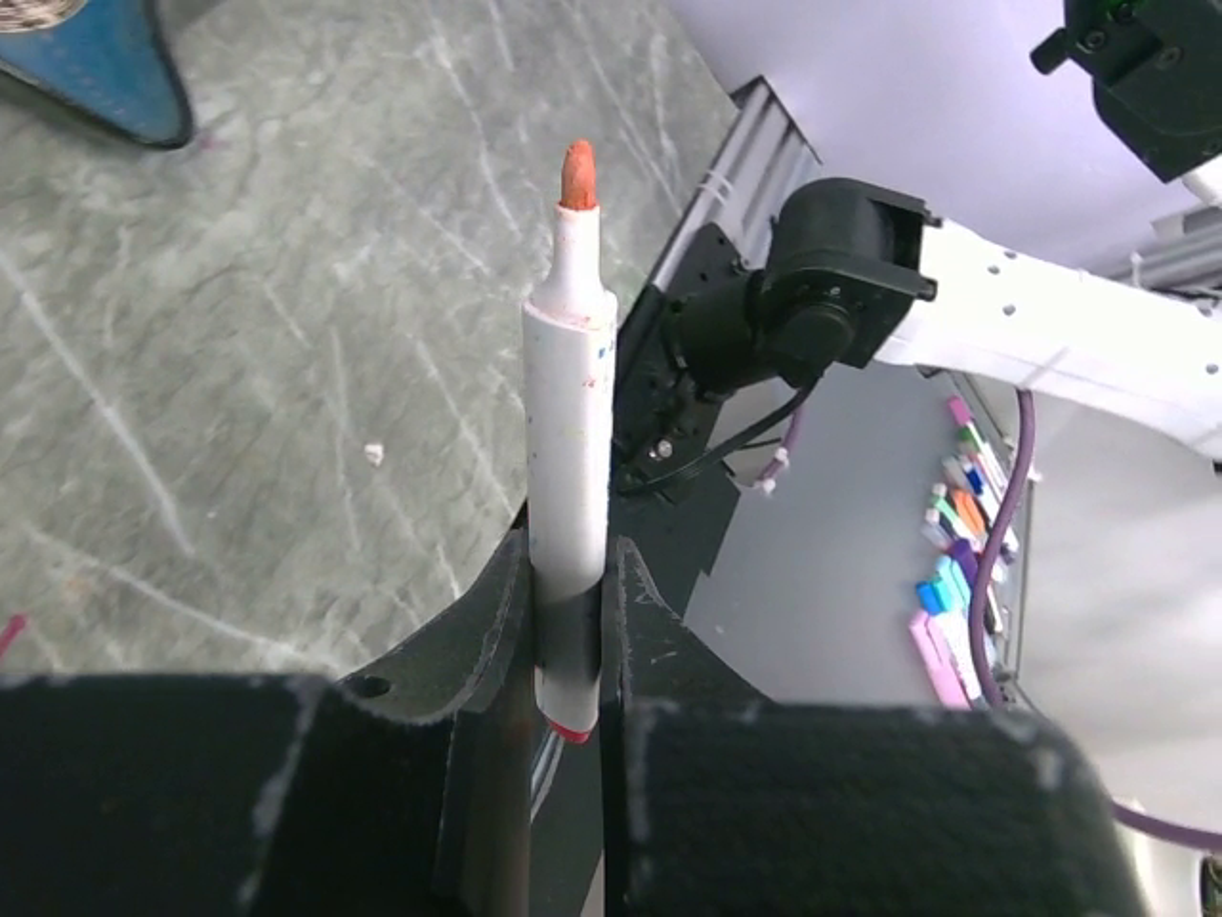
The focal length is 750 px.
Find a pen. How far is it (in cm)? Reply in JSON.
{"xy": [569, 310], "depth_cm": 9.4}
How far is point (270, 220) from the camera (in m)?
0.304
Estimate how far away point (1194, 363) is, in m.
0.346
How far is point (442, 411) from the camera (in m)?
0.343
